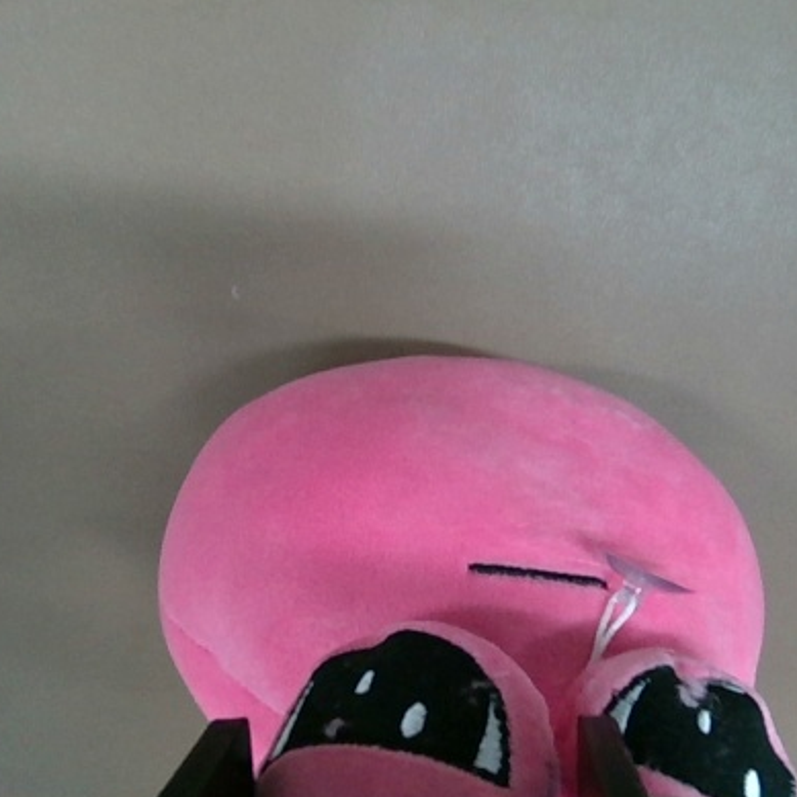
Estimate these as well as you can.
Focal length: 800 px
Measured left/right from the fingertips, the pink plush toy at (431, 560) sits 0.2 centimetres to the right.
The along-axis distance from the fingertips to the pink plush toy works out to 4.8 centimetres.
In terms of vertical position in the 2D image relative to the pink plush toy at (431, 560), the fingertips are further down.
